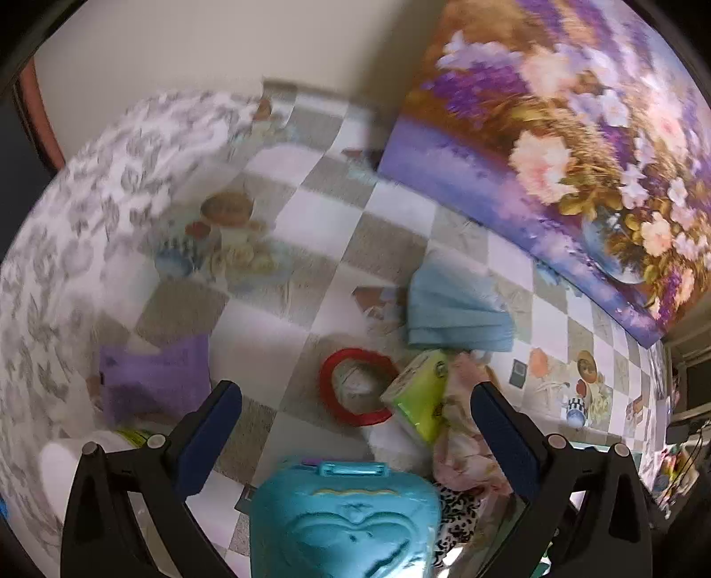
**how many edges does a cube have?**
a cube has twelve edges.

**Judging by depth only, is the yellow-green tissue pack located at (420, 396) nearer to the viewer than the teal plastic case located at (342, 520)?**
nope

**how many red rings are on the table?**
there's one red ring on the table.

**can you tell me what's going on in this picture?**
a black two-fingered gripper is over a table with a patterned cloth, where a few small items and bits of fabric are scattered about.

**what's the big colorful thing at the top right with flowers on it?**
a floral painting

